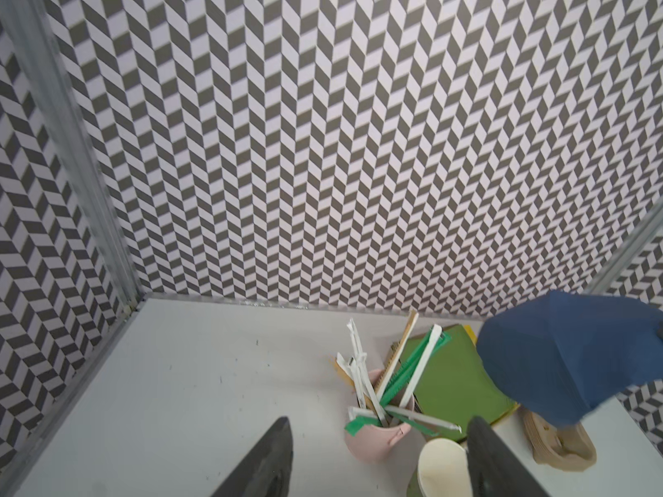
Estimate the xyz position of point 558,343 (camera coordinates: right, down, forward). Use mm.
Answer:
(254, 99, 276)

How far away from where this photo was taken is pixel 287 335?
62.2cm

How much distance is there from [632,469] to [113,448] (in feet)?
3.047

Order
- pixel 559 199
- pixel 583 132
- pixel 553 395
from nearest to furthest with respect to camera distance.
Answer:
pixel 553 395
pixel 583 132
pixel 559 199

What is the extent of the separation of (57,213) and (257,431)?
1.483 ft

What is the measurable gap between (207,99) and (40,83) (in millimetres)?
196

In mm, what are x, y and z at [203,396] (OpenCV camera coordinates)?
(-218, 243, 503)

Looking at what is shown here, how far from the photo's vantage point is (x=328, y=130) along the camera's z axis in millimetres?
505

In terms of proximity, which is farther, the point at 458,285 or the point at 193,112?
the point at 458,285

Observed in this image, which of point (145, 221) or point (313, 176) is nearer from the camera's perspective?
point (313, 176)

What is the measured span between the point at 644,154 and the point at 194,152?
2.959 feet

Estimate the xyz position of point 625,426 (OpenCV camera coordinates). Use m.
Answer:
(0.673, 0.380, 0.530)

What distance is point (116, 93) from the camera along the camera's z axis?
1.581 feet

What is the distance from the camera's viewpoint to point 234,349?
22.79 inches

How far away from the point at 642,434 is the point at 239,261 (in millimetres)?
979

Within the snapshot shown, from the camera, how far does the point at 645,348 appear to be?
0.750 feet

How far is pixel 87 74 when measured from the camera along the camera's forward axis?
18.48 inches

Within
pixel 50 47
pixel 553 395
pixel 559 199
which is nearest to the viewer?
pixel 553 395

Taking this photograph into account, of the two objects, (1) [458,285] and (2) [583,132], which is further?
(1) [458,285]

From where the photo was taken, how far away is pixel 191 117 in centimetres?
49.7

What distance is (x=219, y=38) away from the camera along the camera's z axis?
439 mm

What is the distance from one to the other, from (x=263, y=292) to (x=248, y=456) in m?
0.634

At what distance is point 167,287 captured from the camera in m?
0.679
